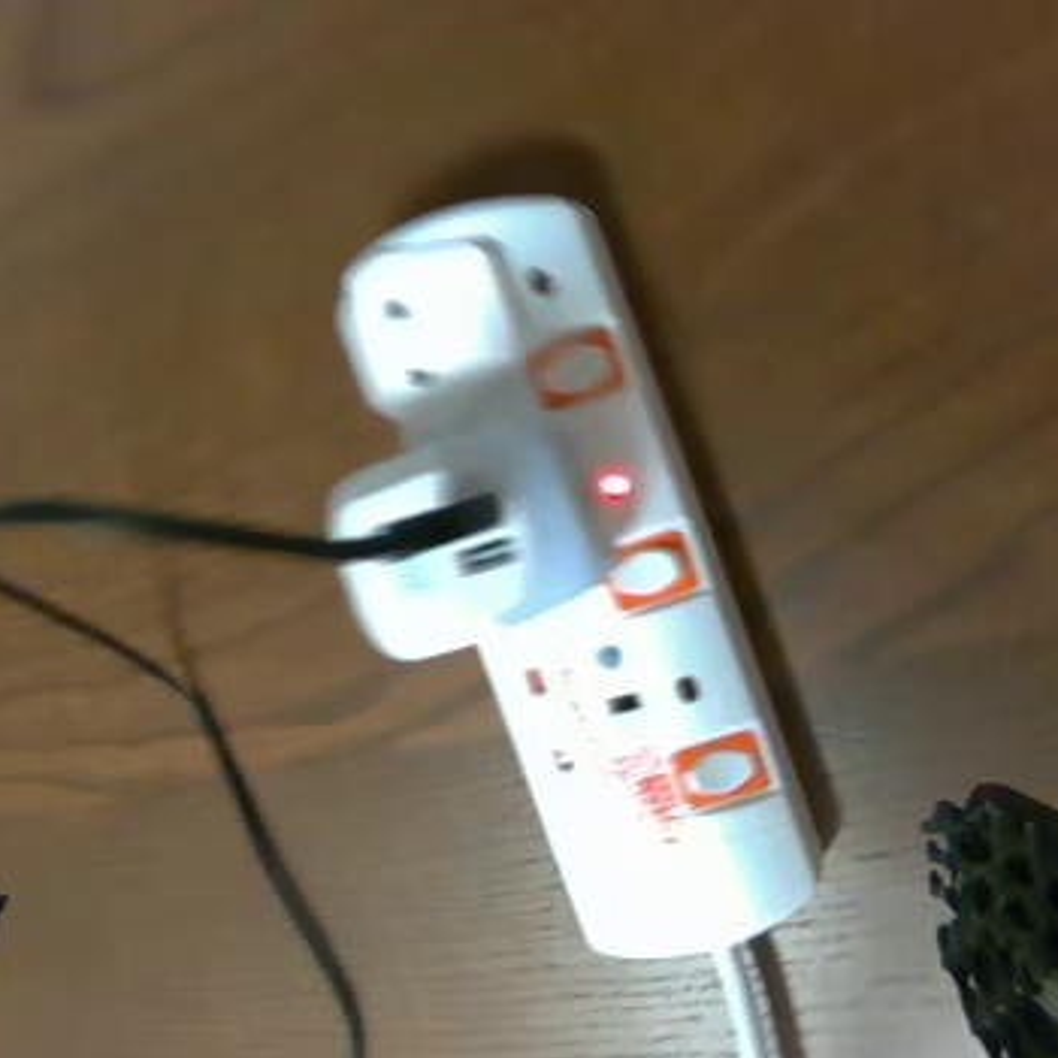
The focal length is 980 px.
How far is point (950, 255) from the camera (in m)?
0.22
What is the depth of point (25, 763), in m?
0.42
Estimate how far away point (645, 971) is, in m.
0.30
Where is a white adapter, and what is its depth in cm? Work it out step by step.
Pixel: (485, 318)
Endpoints: (405, 224), (671, 954)
Apparent size = sqrt((671 - 405)**2 + (954 - 224)**2) = 777 px
True size ~ 20.8 cm
Depth = focal length * true size / apparent size = 980 * 20.8 / 777 = 26.2 cm
